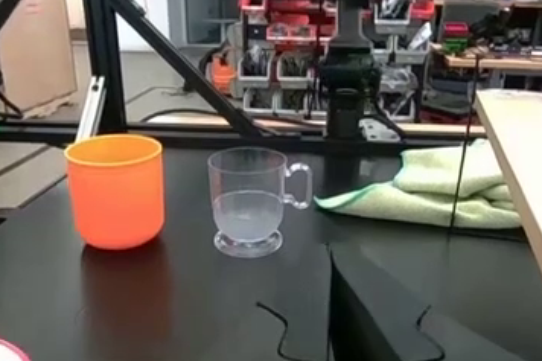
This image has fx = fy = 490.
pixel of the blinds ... not found
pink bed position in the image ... not in the image
